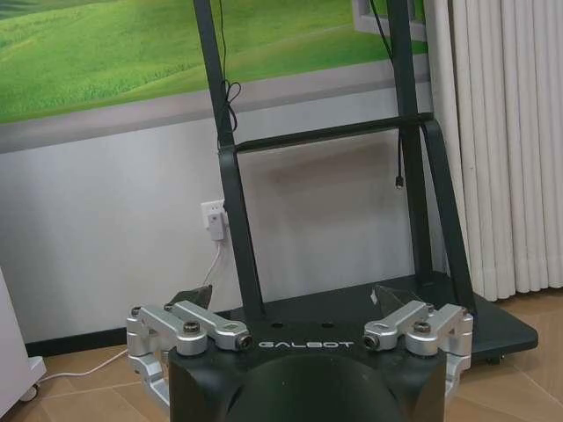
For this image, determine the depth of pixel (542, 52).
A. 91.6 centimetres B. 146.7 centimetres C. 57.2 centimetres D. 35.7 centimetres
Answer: A. 91.6 centimetres
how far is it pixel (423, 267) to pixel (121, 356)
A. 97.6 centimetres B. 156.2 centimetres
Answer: A. 97.6 centimetres
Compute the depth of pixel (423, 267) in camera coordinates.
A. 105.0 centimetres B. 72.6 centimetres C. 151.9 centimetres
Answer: A. 105.0 centimetres
